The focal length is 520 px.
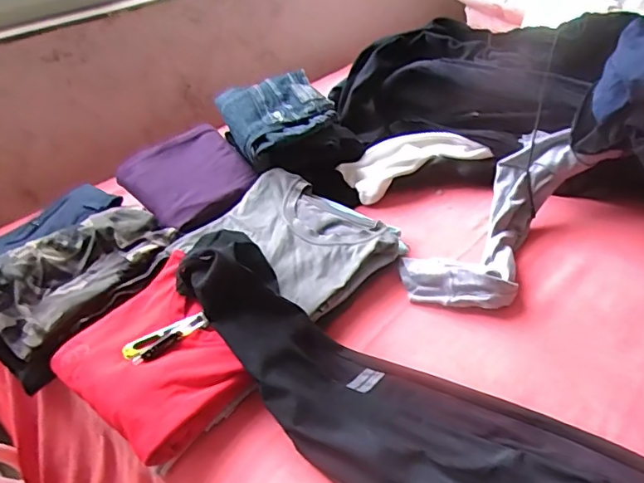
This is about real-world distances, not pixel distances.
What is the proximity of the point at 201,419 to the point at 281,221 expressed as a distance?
334mm

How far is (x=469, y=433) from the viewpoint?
573 mm

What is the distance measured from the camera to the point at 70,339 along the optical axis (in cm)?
68.0

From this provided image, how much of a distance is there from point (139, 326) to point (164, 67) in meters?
0.793

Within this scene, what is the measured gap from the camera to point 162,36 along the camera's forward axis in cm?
123.1

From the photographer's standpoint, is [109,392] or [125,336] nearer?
[109,392]

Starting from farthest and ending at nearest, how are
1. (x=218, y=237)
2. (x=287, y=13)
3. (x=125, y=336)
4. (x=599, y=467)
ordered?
(x=287, y=13) → (x=218, y=237) → (x=125, y=336) → (x=599, y=467)

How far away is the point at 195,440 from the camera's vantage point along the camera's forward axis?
0.602 meters

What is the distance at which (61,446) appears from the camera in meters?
0.765

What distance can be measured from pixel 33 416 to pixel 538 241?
78.2 cm

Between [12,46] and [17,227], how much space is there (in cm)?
34.3

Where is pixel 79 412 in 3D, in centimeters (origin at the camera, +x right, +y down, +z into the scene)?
(-31.7, 22.5, 71.3)

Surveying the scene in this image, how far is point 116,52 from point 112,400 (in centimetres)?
85.4

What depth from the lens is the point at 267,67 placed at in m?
1.451

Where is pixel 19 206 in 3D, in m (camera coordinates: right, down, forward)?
(-0.658, -0.077, 1.196)

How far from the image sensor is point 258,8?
135.8 cm

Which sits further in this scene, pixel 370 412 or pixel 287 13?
pixel 287 13

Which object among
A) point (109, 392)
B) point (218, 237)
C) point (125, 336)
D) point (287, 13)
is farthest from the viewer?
point (287, 13)

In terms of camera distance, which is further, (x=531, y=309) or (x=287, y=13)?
(x=287, y=13)

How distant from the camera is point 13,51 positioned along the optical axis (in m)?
1.003

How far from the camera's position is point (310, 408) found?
58.8cm

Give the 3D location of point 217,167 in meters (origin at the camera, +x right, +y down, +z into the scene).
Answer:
(-0.177, -0.127, 0.910)

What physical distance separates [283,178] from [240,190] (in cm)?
7.5
